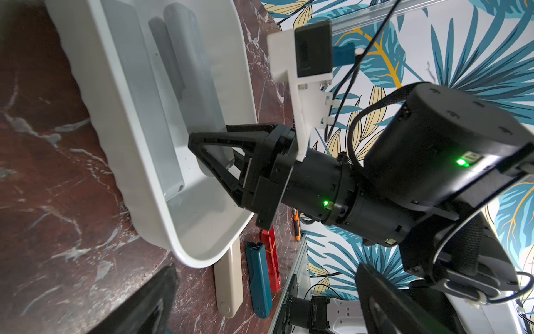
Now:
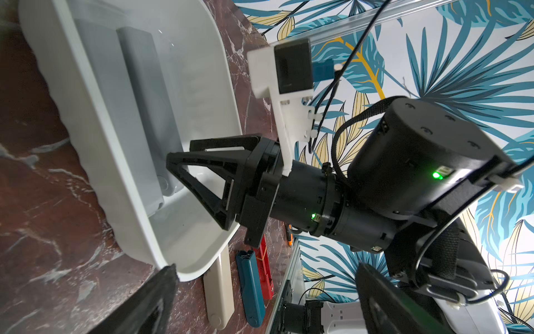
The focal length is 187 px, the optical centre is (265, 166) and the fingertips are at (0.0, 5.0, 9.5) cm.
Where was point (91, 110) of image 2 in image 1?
[115, 92]
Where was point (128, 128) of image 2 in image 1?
[150, 111]
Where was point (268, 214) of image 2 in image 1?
[280, 197]
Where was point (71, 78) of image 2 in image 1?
[94, 56]
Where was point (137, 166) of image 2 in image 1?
[157, 150]
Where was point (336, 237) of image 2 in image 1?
[348, 226]
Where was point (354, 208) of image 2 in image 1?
[368, 198]
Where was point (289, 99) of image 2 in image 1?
[308, 83]
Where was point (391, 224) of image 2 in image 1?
[408, 217]
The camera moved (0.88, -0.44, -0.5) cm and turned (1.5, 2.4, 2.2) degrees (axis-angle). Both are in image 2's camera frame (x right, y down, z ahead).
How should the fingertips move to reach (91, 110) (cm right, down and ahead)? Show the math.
Match in image 1: (115, 92)
Lens distortion: small
With the camera's turn undone = (115, 92) rotated by (-1.5, -2.4, -2.2) degrees = (100, 101)
Parallax in x = 100 - 91 = 9 px, too small to triangulate
Estimated depth: about 10.4 cm
Right of the camera: about -9.7 cm
Down from the camera: about -2.9 cm
From the fingertips = (right, down, depth) - fingertips = (-9.7, -2.9, 10.4) - (0.0, 5.0, 9.5) = (-9.7, -7.9, 0.9) cm
Is that point where the fingertips would close? no
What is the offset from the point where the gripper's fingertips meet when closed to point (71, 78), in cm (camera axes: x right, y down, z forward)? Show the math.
Match in image 1: (94, 56)
Lens distortion: small, but non-square pixels can throw off triangulation
Estimated depth: about 11.2 cm
Right of the camera: about -11.7 cm
Down from the camera: about -5.0 cm
From the fingertips = (right, down, depth) - fingertips = (-11.7, -5.0, 11.2) - (0.0, 5.0, 9.5) = (-11.7, -10.0, 1.7) cm
Is that point where the fingertips would close? no
